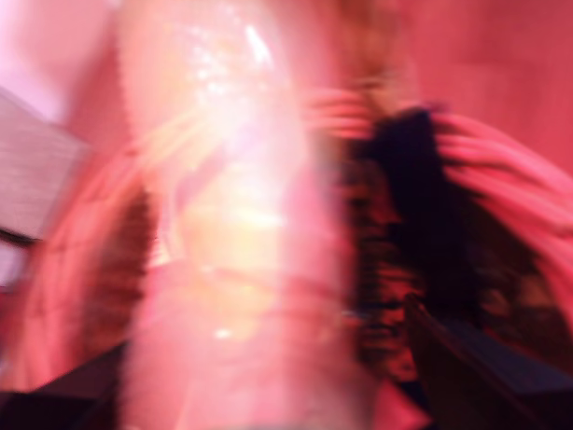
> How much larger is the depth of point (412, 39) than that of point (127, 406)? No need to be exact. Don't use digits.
twenty-three centimetres
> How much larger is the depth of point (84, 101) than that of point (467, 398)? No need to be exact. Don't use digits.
forty-four centimetres
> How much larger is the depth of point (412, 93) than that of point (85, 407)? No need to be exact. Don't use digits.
twenty-two centimetres
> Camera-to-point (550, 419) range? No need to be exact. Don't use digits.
seven centimetres
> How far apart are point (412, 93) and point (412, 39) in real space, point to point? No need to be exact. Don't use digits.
five centimetres
